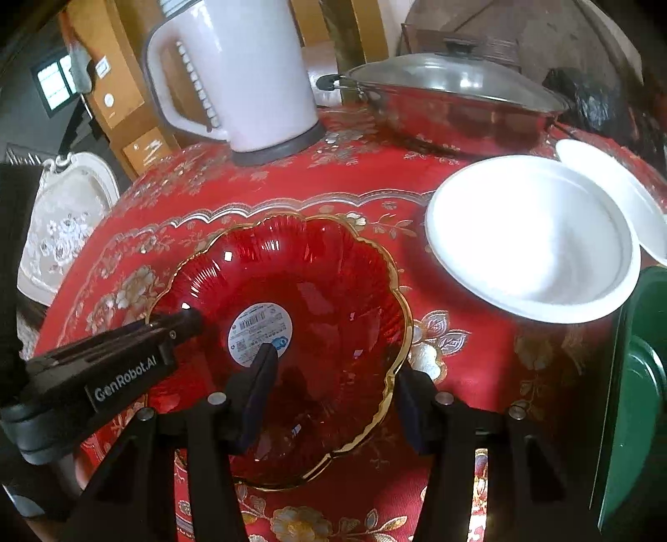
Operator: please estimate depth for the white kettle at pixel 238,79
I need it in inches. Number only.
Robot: 7.9
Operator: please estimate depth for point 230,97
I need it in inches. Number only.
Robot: 8.6
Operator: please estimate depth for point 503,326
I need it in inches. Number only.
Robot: 4.7
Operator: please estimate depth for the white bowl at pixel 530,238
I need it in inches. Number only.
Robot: 5.3
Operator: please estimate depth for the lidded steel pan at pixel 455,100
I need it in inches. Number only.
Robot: 5.8
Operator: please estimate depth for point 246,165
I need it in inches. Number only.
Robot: 11.5
